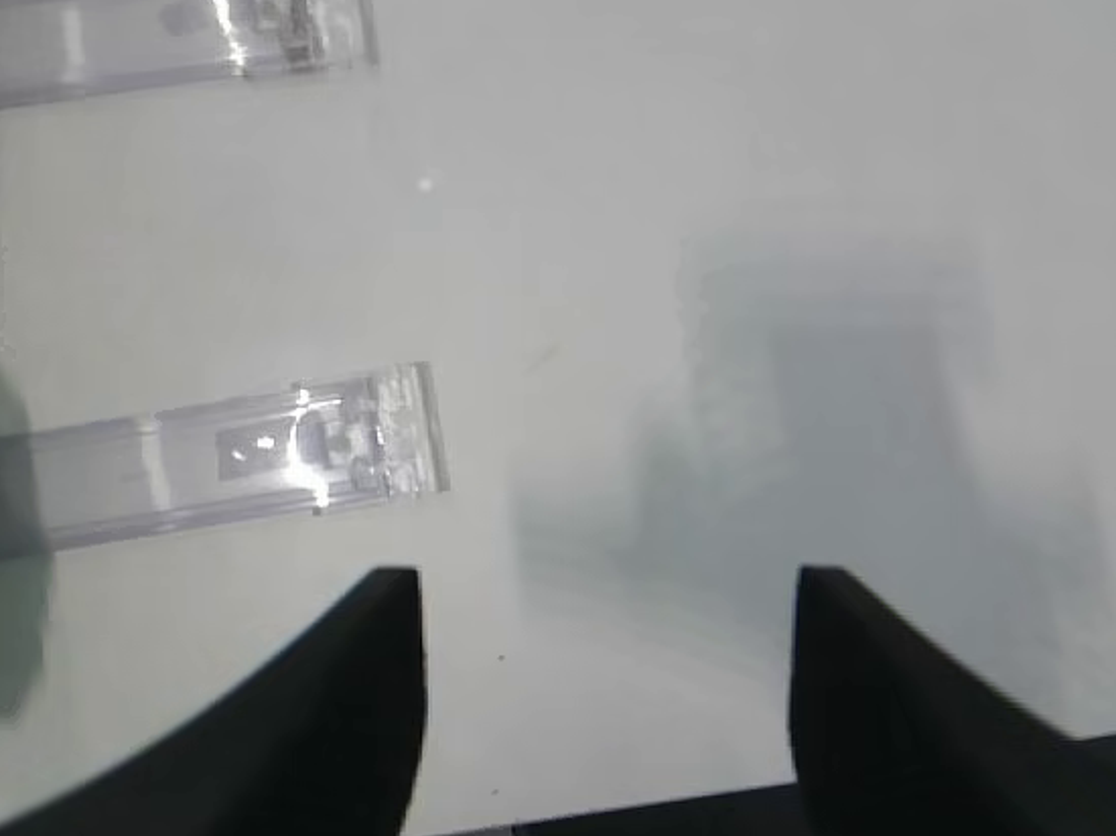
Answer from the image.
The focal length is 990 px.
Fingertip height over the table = 167 millimetres
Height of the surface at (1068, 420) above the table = 0 millimetres
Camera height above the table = 289 millimetres
